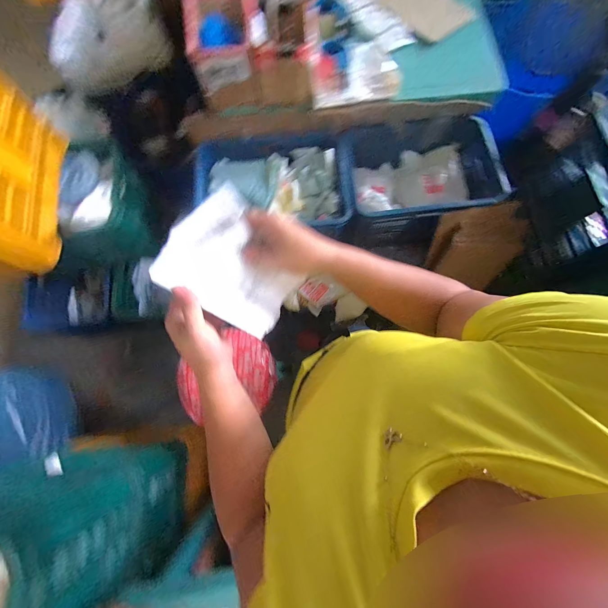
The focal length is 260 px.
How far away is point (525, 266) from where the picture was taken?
83.4 cm

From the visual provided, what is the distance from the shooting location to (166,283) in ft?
0.911

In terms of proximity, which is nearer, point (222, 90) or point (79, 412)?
point (222, 90)

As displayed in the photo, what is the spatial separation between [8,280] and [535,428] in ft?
5.280

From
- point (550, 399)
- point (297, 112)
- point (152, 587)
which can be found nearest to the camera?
point (550, 399)

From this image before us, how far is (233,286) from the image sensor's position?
13.12 inches

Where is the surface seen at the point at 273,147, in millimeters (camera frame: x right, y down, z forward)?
(-111, -570, 936)

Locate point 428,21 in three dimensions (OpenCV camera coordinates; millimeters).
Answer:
(533, -1213, 1101)

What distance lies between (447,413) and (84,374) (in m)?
1.621

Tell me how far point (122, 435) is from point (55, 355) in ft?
1.610

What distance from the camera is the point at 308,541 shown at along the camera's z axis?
174 mm

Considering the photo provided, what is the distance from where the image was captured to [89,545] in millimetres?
529

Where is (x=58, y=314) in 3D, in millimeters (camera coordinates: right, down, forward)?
(-1167, 50, 1216)

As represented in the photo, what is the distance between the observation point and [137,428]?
4.285 feet

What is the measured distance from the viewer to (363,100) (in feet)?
2.693

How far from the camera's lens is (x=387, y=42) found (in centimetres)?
90.2

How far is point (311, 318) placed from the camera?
1.128m

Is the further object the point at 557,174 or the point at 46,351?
the point at 46,351

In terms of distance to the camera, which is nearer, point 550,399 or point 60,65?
point 550,399

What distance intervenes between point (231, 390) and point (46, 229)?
3.018 ft

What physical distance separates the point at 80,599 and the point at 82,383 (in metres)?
1.022

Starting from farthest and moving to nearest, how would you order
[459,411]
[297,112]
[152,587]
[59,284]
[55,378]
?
[59,284] > [55,378] > [297,112] > [152,587] > [459,411]

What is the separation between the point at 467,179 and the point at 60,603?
1.590 metres
